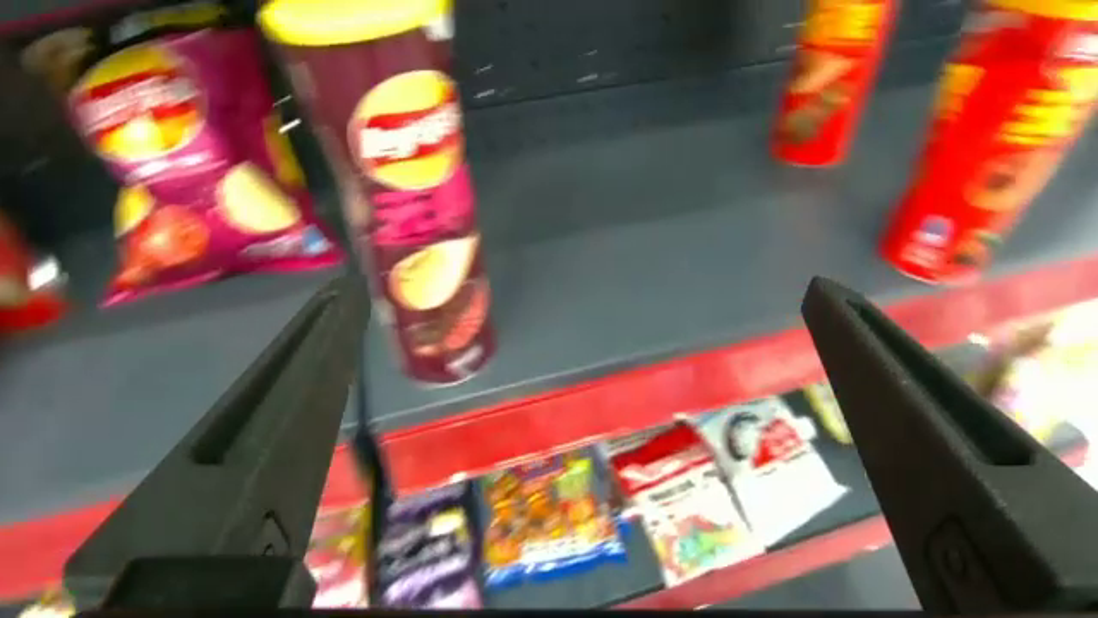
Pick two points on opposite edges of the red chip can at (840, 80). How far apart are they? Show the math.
Actual size ≈ 6.3 cm
Opposite edges: (793, 65), (868, 90)
Size in pixels = √((868 - 793)² + (90 - 65)²) = 79 px
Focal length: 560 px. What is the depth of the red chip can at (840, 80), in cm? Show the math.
Depth = focal length · actual size / size in pixels = 560 · 6.3 / 79 = 44.7 cm
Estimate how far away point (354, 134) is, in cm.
21.7
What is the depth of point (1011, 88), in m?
0.307
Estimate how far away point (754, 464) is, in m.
0.708
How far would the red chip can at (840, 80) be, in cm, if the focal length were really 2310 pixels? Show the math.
Depth = focal length · actual size / size in pixels = 2310 · 6.3 / 79 = 184.2 cm
